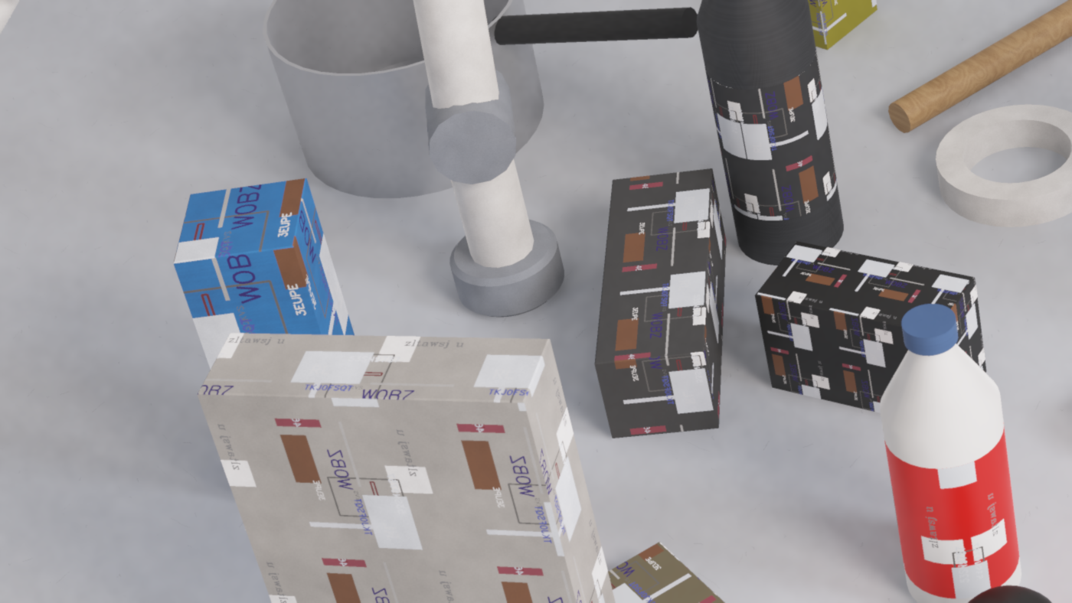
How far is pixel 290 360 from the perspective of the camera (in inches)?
56.66

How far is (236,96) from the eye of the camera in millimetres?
2196

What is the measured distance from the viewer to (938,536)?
153.9 centimetres

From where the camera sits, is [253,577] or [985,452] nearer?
[985,452]

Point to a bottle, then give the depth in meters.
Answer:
(948,466), 1.504 meters

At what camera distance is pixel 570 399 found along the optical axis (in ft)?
5.924

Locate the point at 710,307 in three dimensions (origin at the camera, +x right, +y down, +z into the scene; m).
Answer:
(0.116, 0.004, 1.777)

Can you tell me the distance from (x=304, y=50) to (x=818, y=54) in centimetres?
40.5

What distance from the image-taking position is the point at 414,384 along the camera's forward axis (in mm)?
1402

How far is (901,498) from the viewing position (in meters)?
1.541

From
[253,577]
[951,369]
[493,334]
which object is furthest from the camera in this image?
[493,334]

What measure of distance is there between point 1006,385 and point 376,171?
538mm

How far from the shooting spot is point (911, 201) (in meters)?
1.904

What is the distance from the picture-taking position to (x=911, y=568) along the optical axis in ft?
5.170

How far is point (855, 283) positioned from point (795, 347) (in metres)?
0.059

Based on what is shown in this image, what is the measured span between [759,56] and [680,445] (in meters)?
0.263

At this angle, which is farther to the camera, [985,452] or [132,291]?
[132,291]

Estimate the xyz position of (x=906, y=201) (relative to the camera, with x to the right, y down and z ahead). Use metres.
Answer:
(0.264, -0.071, 1.905)
